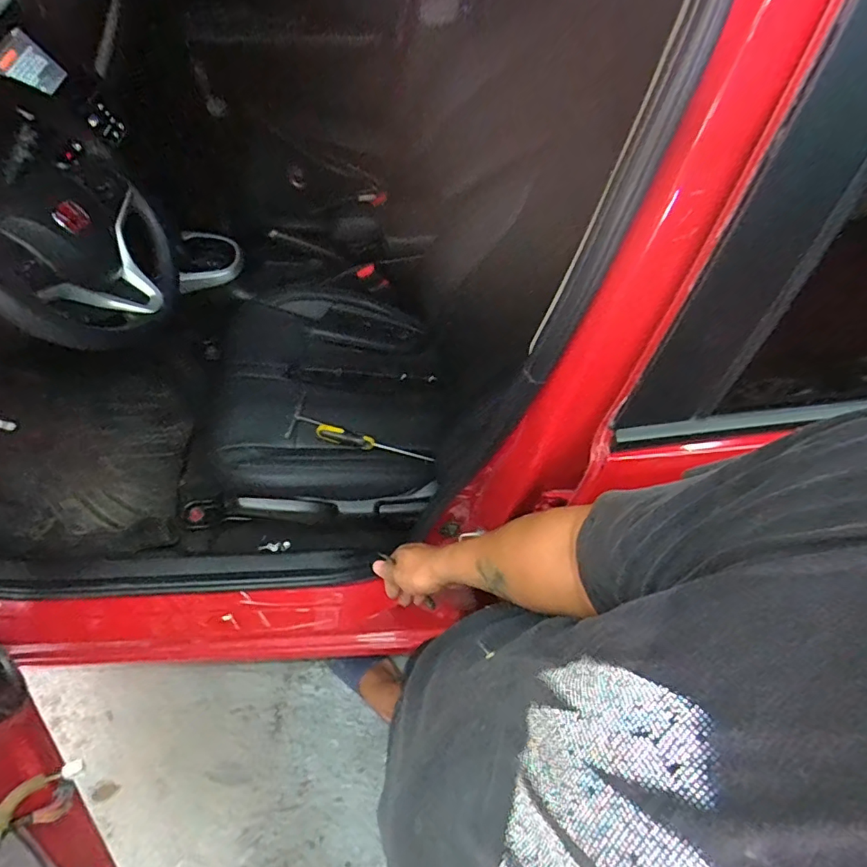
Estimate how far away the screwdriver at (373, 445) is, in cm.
104.4
